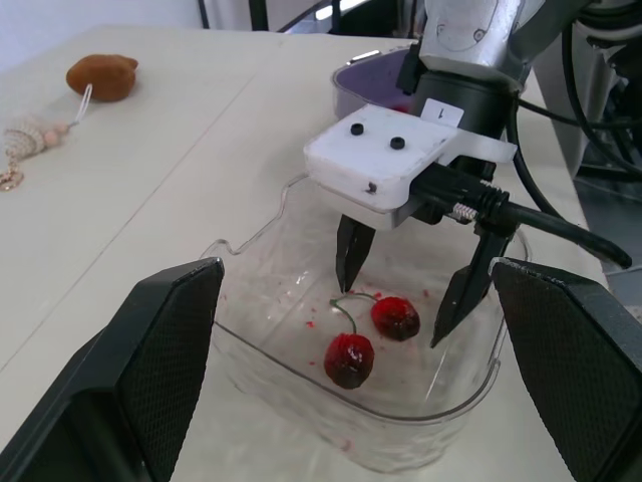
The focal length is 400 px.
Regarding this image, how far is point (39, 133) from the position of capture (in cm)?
41.6

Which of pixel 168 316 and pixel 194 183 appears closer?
pixel 168 316

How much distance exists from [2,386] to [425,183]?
27.1cm

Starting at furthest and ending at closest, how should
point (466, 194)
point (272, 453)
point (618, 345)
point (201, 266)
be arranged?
point (272, 453), point (466, 194), point (201, 266), point (618, 345)

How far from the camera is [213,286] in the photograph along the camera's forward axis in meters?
0.092

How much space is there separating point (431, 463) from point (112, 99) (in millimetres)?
532

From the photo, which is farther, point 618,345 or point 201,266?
point 201,266

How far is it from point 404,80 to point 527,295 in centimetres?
15.3

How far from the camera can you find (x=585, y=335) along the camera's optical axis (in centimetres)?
6.6

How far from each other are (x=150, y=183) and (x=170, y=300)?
345 millimetres

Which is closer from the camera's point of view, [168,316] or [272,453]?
[168,316]

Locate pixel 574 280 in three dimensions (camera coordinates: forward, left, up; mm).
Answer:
(75, -48, -8)

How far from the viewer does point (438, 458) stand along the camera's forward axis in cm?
20.3

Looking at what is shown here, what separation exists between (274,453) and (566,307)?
0.178 m

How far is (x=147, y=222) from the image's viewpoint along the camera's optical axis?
1.109 feet

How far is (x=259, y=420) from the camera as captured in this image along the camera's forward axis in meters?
0.215

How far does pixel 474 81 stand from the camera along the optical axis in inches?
6.94

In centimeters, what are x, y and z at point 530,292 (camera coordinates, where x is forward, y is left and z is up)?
(8.3, -4.4, -1.1)

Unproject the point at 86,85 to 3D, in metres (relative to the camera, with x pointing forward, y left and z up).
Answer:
(0.476, 0.288, 0.189)

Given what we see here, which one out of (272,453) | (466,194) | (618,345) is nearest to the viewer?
(618,345)

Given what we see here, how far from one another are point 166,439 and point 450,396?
195 millimetres

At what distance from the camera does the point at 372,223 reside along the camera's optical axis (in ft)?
0.501

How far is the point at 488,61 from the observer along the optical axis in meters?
0.164
